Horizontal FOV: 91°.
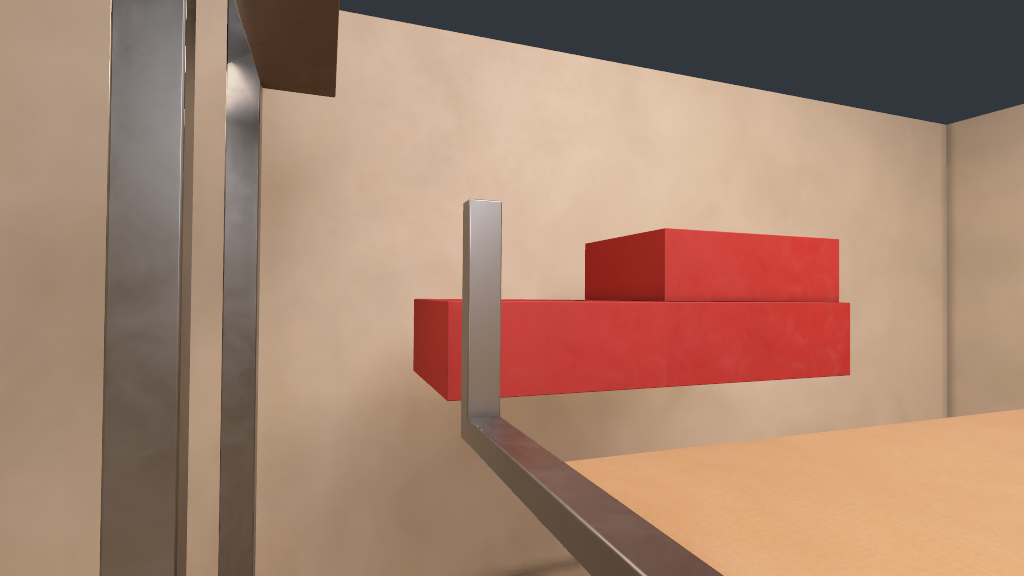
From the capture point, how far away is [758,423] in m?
1.964

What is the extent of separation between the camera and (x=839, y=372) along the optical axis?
1.102m

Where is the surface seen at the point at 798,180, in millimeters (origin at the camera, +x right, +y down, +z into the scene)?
(1155, -433, 2047)

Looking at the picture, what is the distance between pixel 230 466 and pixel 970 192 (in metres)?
3.001

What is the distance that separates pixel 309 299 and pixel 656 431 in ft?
4.071

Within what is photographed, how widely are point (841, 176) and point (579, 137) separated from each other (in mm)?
1229

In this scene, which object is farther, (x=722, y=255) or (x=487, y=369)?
(x=722, y=255)

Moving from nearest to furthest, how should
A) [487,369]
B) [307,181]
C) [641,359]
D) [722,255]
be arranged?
[487,369] → [641,359] → [722,255] → [307,181]

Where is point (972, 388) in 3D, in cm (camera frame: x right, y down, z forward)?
(204.7, 44.7, 225.8)

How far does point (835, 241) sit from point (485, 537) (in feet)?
4.181

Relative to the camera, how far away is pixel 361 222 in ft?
4.813

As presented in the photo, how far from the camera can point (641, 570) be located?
260 mm

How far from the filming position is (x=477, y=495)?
62.08 inches

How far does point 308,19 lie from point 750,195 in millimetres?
1717

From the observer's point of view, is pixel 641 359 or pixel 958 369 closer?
pixel 641 359

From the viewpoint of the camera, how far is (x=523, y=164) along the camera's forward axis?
1641 mm

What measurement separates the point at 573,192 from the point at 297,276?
900 mm

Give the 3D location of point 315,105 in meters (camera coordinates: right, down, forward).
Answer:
(-0.552, -0.513, 1.428)

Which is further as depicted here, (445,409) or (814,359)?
(445,409)

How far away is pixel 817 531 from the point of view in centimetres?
36.9

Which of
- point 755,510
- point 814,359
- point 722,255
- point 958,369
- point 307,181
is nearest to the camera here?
point 755,510

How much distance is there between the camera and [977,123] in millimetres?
2253

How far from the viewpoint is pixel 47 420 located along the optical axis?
121.5cm
